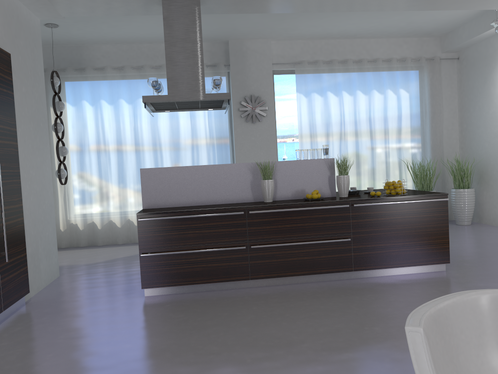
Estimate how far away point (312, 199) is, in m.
4.735
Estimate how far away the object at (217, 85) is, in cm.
505.3
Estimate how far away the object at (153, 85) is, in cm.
493.3
